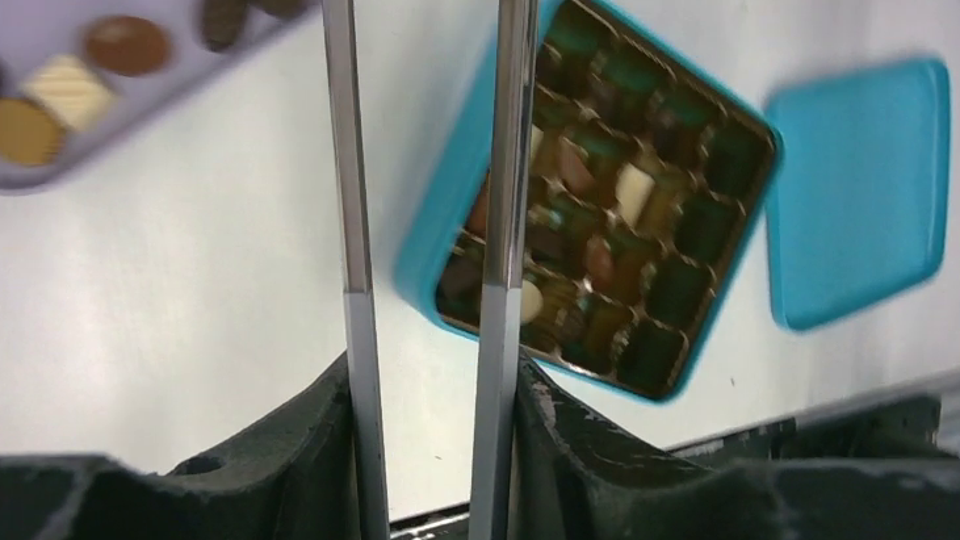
Counting everything to the gripper's right as seen by the camera, is the teal lid one of the things counted? Answer in JSON.
Answer:
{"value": "yes"}
Counting everything to the gripper's right as seen by the camera, is the teal lid one of the things counted? Answer in JSON.
Answer:
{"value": "yes"}
